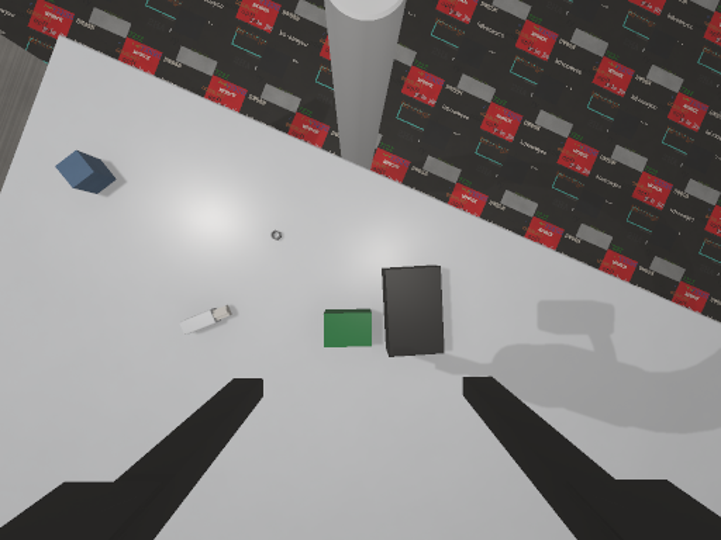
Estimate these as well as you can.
closer: the plug at pixel (x=204, y=319) or the point at (x=200, y=93) - The plug at pixel (x=204, y=319).
lens-to-box at pixel (x=413, y=310) distance - 29 centimetres.
the block at pixel (x=347, y=328) z-depth - 29 centimetres.
depth reading for the point at (x=226, y=196) - 30 centimetres.
the point at (x=162, y=72) camera range - 101 centimetres.
the plug at pixel (x=204, y=319) → the block at pixel (x=347, y=328) length - 15 centimetres.
estimated 3D distance, the point at (x=168, y=324) to the box at pixel (x=413, y=310) - 27 centimetres.
the point at (x=226, y=196) → the point at (x=425, y=243) length - 23 centimetres.
